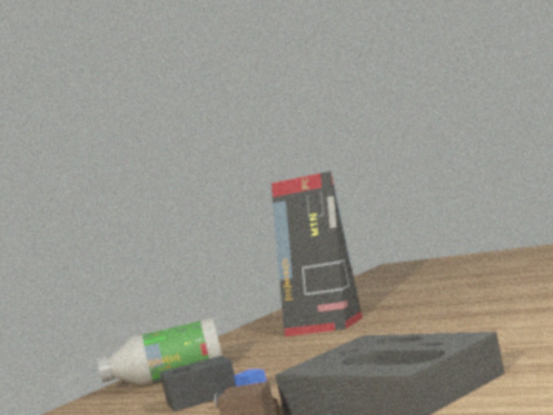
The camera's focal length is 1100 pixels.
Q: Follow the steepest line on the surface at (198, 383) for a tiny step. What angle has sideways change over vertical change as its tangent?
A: 0 degrees
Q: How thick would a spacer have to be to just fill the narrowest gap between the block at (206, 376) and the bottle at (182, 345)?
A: 8.6 centimeters
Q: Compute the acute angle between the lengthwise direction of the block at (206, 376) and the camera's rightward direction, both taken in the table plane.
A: 16 degrees
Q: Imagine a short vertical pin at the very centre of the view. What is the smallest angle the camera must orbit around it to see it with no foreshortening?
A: 4 degrees
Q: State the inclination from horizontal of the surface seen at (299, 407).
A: 90 degrees
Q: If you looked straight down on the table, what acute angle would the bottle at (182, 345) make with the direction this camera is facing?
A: 85 degrees
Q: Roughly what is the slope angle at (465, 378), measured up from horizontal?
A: 90 degrees
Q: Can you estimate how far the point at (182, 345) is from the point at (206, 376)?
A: 13.7 centimeters
